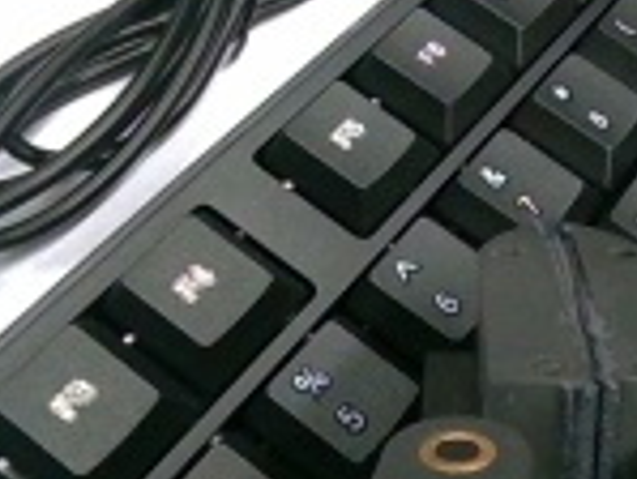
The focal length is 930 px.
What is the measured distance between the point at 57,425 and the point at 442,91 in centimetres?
6.6

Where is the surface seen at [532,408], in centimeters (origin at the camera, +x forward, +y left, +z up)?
(7.4, -1.8, -1.4)

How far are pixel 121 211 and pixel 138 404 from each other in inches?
1.74

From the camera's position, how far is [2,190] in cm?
13.7

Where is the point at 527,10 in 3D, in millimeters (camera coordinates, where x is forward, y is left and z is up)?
(139, -32, 35)

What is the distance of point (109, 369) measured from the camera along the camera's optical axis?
4.32 inches

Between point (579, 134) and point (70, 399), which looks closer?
point (70, 399)

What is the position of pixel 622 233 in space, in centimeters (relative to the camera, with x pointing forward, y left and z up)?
(12.2, -4.1, 0.1)

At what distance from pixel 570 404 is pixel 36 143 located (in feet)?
0.33

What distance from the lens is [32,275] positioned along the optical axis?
14.0 cm

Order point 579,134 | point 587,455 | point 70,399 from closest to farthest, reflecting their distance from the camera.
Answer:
point 587,455 → point 70,399 → point 579,134

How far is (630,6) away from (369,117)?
49 millimetres

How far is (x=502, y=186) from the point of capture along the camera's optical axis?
124 mm

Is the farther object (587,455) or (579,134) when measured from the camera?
(579,134)

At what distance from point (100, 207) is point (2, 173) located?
15 mm

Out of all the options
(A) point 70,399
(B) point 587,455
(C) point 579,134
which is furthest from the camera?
(C) point 579,134

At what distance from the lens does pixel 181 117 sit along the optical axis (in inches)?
5.87

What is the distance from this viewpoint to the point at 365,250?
12.2cm

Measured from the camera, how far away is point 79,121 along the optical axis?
0.15 m

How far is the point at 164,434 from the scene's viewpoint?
109 mm

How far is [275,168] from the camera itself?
129 mm
